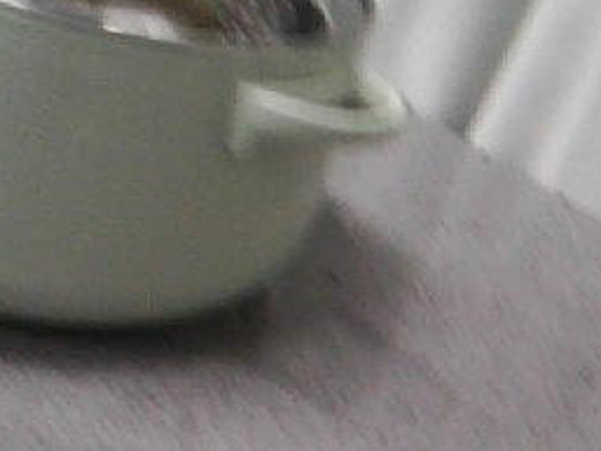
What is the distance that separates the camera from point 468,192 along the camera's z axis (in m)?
0.69

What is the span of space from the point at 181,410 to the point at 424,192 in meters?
0.29

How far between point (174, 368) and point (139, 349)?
0.02 metres

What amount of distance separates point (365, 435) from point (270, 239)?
0.287 feet

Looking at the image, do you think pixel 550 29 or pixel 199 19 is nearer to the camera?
pixel 199 19

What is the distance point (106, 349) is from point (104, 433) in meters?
0.05

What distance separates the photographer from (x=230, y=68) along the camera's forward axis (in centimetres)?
38.8

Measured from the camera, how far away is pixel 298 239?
1.612 ft

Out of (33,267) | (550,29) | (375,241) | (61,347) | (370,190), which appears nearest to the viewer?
(33,267)

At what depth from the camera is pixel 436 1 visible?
79.5 centimetres

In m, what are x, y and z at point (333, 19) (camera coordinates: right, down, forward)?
(0.014, -0.086, 0.490)

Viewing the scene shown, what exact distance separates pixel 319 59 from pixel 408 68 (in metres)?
0.41

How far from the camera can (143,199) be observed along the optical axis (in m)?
0.40

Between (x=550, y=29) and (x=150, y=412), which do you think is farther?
(x=550, y=29)

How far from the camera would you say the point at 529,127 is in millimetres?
763

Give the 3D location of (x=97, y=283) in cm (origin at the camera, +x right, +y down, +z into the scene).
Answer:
(-7.3, 2.1, 41.7)

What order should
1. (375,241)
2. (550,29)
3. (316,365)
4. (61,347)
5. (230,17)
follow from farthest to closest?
(550,29) → (375,241) → (230,17) → (316,365) → (61,347)

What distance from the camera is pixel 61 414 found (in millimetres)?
405

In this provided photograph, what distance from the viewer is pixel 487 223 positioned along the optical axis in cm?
66.1

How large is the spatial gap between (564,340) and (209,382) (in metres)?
0.21

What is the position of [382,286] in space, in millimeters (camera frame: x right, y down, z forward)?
(40, 30, 562)

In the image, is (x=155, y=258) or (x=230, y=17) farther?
(x=230, y=17)

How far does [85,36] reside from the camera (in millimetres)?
368
